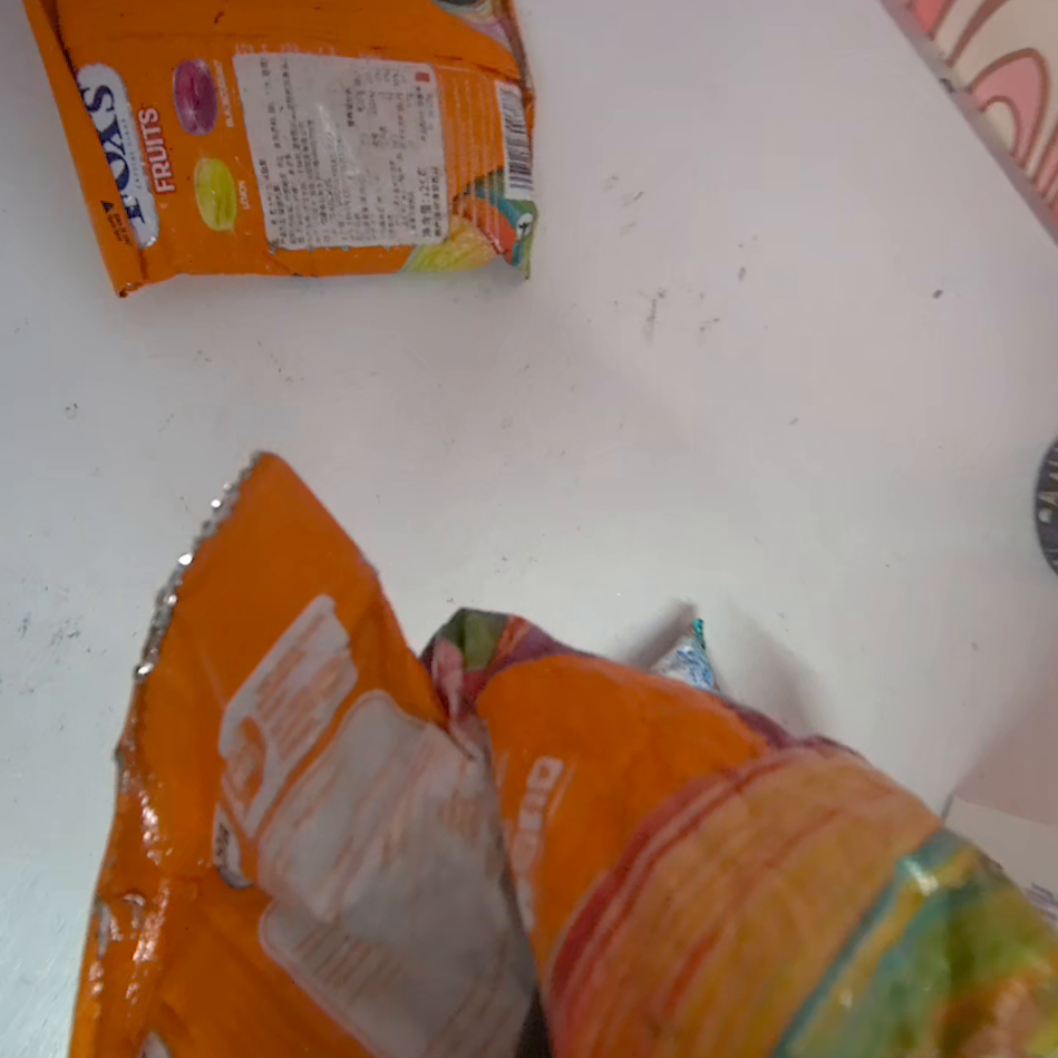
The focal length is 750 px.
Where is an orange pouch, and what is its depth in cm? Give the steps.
Pixel: (284, 57)
Edges: (57, 100), (526, 72)
Apparent span = √((526 - 57)² + (100 - 72)²) = 470 px
Actual span ≈ 13.9 cm
Distance from the camera = focal length · actual span / apparent span = 750 · 13.9 / 470 = 22.2 cm
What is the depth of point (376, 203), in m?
0.237
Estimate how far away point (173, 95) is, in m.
0.208
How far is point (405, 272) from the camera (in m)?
0.254
